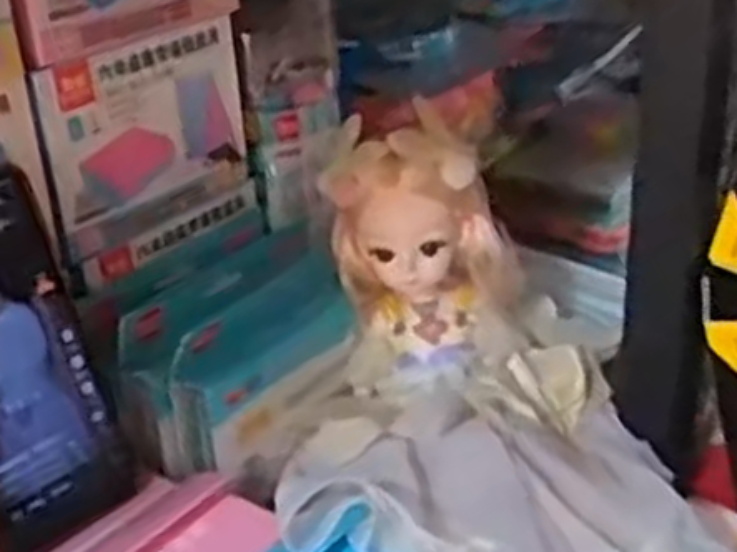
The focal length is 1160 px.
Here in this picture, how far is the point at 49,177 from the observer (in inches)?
20.65

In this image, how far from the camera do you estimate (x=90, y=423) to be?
0.519 meters

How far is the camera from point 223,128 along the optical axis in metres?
0.611

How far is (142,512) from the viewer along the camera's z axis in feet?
1.729

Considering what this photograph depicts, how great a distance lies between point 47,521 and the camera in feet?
1.661

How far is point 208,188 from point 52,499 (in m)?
0.189

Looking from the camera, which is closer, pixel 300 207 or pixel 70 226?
pixel 70 226

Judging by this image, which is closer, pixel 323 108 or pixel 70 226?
pixel 70 226

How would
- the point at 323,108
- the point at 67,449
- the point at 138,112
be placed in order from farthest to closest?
1. the point at 323,108
2. the point at 138,112
3. the point at 67,449

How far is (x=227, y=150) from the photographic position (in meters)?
0.616

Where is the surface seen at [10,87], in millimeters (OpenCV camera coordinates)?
(-158, -83, 502)

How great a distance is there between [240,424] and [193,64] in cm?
18.4

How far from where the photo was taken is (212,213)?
0.617 meters

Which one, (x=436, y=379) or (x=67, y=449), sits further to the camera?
(x=436, y=379)

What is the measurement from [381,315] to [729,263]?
0.560 feet

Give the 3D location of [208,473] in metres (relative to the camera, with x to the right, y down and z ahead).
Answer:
(-0.076, 0.094, 0.545)

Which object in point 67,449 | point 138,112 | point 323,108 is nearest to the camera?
point 67,449

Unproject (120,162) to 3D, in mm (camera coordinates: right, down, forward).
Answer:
(-121, -56, 559)

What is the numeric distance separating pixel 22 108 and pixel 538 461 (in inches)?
11.19

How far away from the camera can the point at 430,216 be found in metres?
0.565

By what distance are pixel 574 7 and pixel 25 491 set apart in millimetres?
620

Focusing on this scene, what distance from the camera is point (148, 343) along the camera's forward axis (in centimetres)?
55.1

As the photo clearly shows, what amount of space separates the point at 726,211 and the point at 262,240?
0.819 feet
